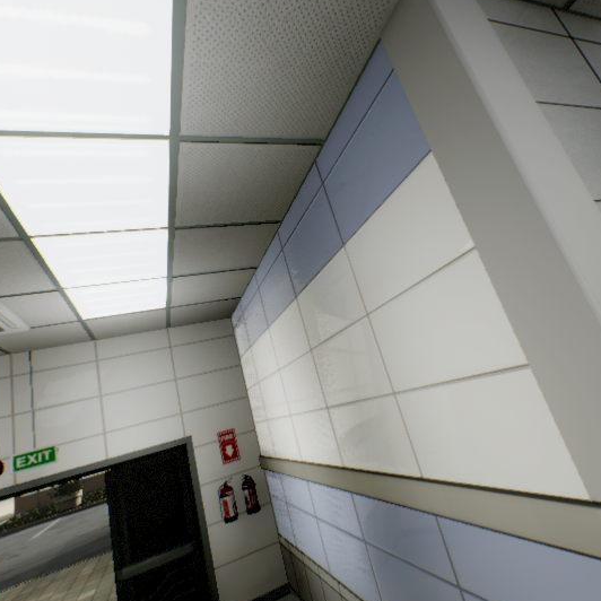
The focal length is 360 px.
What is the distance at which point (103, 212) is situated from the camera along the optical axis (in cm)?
251

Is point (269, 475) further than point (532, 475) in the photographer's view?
Yes

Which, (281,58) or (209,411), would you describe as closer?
(281,58)

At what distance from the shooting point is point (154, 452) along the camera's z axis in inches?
194

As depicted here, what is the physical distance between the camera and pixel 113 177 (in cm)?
221

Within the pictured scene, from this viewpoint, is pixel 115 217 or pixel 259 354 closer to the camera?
pixel 115 217

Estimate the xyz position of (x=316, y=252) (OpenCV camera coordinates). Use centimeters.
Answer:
(12, -38, 283)

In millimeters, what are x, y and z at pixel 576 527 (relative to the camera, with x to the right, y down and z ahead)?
(936, 768, 1267)

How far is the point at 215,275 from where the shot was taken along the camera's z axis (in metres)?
4.09

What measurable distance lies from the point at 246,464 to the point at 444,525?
12.7ft

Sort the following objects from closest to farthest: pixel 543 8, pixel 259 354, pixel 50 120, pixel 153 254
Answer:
pixel 50 120, pixel 543 8, pixel 153 254, pixel 259 354

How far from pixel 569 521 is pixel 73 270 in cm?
362

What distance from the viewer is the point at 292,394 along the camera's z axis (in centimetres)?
382

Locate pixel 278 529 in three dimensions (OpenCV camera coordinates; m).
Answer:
(-0.31, 3.19, 5.12)

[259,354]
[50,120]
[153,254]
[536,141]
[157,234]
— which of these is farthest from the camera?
[259,354]

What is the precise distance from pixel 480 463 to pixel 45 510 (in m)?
30.7

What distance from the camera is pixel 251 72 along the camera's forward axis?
179 cm

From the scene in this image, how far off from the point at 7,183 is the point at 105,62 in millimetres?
1028

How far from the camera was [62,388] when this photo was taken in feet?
15.9

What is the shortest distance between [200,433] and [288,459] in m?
1.72

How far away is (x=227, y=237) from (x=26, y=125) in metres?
1.77

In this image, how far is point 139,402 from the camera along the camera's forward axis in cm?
510

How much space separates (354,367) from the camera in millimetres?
2571
